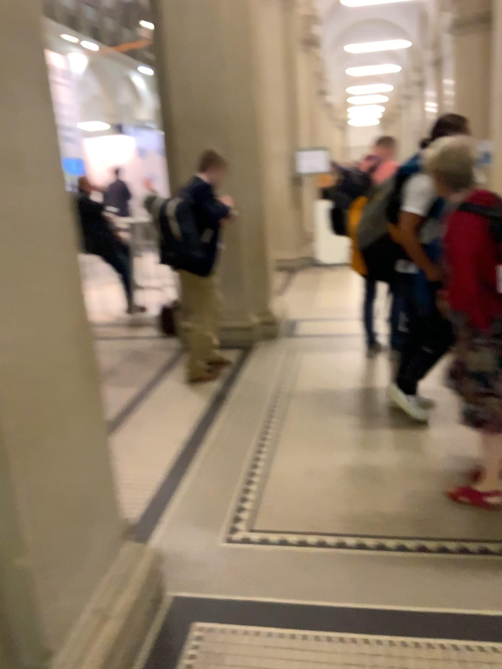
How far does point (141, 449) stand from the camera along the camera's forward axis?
329cm

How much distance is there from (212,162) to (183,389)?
167 centimetres

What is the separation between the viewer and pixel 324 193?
14.0 ft

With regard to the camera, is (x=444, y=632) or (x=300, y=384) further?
(x=300, y=384)

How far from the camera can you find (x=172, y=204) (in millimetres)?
3857

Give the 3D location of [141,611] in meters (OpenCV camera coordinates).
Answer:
(-0.37, 0.94, 1.91)

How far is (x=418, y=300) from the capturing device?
3.34 metres

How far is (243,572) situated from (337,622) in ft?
1.40

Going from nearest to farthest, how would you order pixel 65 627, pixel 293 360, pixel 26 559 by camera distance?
pixel 26 559
pixel 65 627
pixel 293 360

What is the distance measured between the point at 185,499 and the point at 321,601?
920 mm

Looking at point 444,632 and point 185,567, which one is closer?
point 444,632

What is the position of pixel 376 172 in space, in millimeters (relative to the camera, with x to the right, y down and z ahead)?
(901, -1160, 4098)

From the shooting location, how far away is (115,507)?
6.56ft

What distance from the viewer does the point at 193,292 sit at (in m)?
4.17

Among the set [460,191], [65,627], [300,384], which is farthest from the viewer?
[300,384]

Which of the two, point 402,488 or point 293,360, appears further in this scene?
point 293,360

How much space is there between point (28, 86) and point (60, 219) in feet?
1.14

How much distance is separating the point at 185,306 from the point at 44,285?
8.92ft

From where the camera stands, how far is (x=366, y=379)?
414 cm

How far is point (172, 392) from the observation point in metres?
4.18

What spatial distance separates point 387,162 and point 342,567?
2.94 metres

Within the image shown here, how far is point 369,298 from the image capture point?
4.55m

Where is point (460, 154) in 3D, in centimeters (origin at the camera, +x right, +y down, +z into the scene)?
(83, -71, 225)
